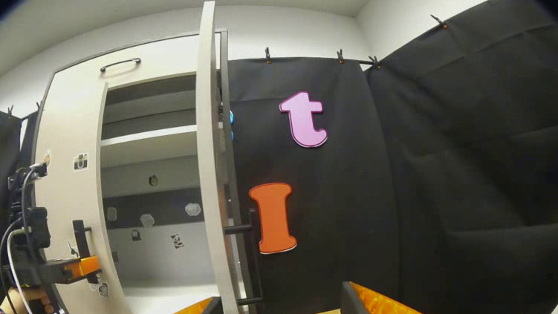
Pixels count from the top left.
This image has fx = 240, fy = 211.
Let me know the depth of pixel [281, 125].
71.9 centimeters
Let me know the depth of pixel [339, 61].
84.3 centimeters
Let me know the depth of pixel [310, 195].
67.4 centimeters
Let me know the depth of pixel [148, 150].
39.6 centimeters
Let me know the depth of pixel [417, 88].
64.4 centimeters
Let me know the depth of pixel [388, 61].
76.0 centimeters
